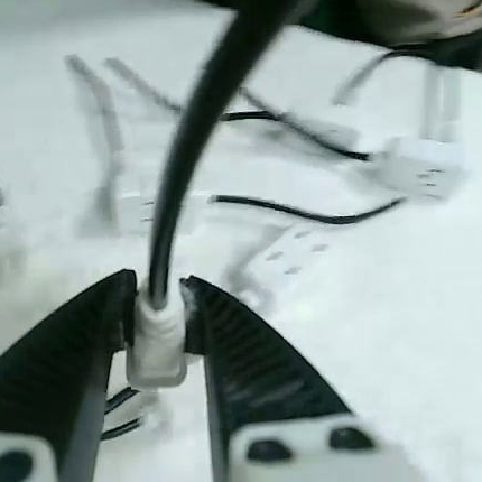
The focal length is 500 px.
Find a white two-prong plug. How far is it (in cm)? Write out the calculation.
Position in the image: (156, 341)
Edge pixels: (133, 339), (184, 339)
Size in pixels = 184 - 133 = 51 px
True size: about 1.2 cm
Depth = focal length * true size / size in pixels = 500 * 1.2 / 51 = 11.8 cm
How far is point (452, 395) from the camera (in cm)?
24.5
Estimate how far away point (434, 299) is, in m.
0.28
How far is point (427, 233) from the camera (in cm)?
30.8
